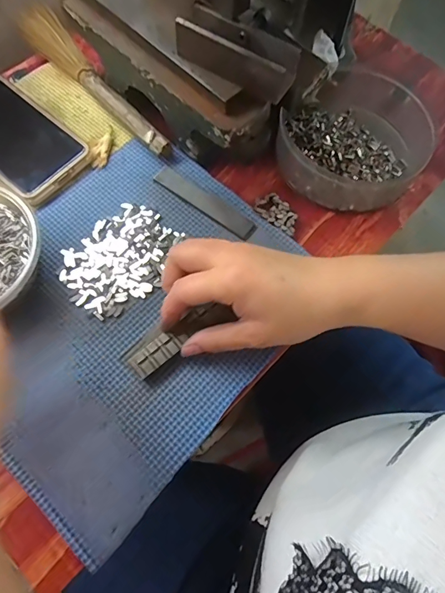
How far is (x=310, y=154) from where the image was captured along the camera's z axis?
39.3 cm

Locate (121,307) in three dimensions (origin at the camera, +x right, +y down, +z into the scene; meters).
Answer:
(-0.080, 0.009, 0.325)

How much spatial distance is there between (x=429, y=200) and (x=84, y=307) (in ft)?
4.107

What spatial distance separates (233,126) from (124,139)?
12.7 centimetres

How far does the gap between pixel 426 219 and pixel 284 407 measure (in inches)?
41.23

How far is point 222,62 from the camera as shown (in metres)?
0.304

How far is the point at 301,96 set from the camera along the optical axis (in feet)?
1.116

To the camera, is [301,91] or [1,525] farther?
[301,91]

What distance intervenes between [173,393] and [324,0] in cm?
37.0

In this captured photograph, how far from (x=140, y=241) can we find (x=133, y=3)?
0.655 ft

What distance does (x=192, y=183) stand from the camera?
37.2cm

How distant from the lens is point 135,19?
1.109ft

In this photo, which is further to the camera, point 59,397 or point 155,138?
point 155,138

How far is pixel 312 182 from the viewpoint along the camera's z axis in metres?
0.371

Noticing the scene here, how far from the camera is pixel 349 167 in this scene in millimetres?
387

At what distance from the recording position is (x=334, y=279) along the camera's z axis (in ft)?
0.888

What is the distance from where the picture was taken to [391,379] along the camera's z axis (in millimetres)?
447

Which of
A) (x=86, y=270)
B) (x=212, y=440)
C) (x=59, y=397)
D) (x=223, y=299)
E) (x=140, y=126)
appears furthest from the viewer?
(x=212, y=440)

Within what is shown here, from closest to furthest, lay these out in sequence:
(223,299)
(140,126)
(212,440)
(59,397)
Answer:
(223,299)
(59,397)
(140,126)
(212,440)

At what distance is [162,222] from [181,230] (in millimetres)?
18

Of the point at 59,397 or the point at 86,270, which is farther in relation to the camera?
the point at 86,270

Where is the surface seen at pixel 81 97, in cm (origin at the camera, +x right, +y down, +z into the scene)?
(-13.9, -19.7, 40.5)

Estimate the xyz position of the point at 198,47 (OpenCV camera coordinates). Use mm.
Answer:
(-18, -185, 304)
